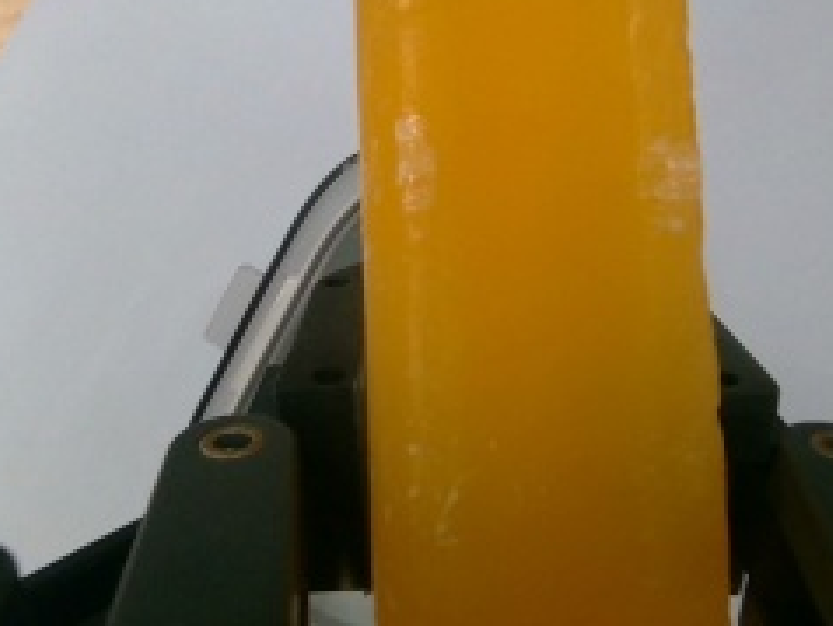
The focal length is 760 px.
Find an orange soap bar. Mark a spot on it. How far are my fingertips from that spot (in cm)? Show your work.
Where the fingertips would meet: at (478, 313), depth ≈ 10.8 cm
Orange soap bar: at (551, 522), depth ≈ 7.3 cm
Ahead = object depth - fingertip depth = 7.3 - 10.8 = -3.5 cm
Right of the fingertips ≈ 0.5 cm
Down from the fingertips ≈ 2.1 cm
Distance = √(ahead² + right² + down²) = √((-3.5)² + 0.5² + 2.1²) = 4.1 cm
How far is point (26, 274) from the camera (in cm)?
25.5
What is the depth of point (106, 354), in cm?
24.6
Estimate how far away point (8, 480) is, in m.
0.240
